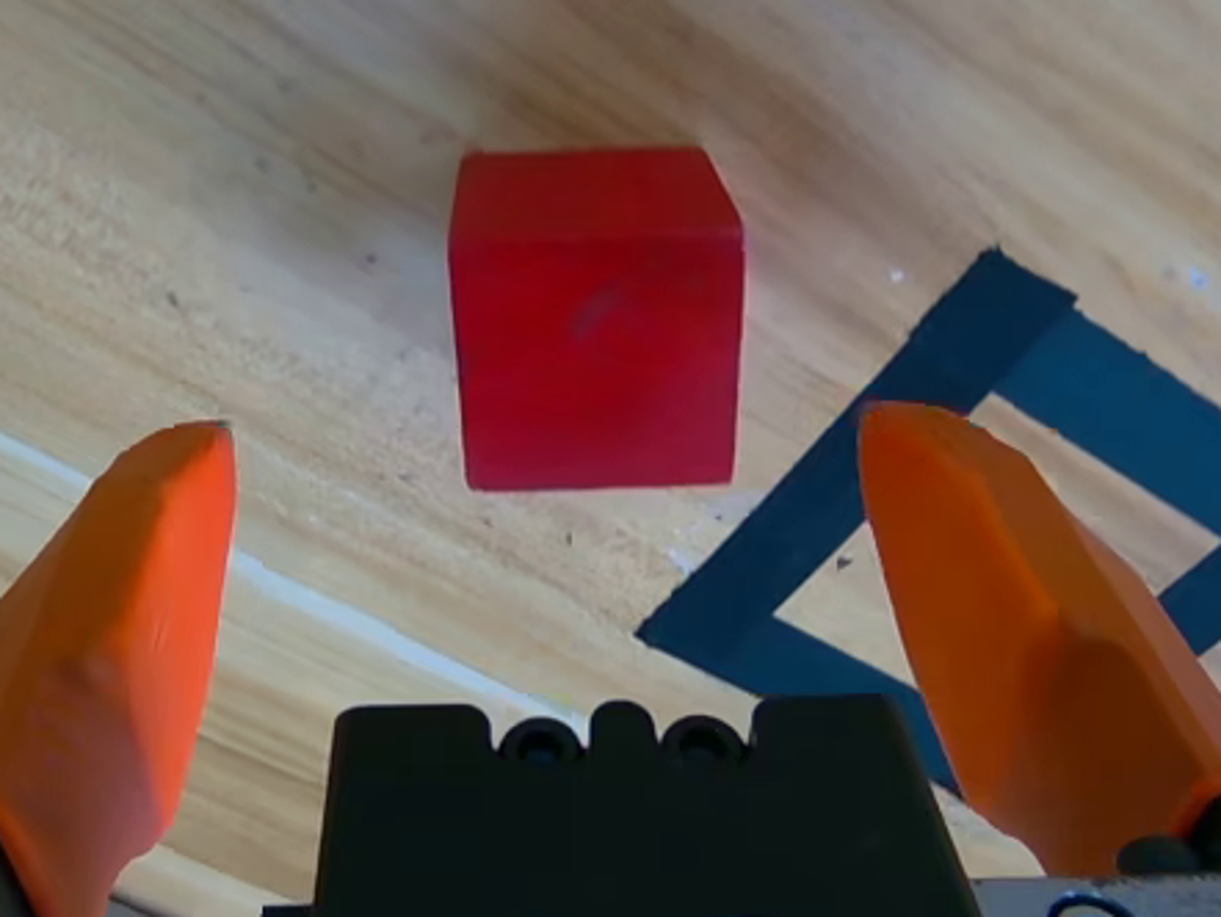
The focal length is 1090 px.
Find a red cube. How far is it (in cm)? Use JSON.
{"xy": [598, 266], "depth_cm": 14.4}
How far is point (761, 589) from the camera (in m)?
0.22
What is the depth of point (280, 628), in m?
0.23
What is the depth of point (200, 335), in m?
0.20
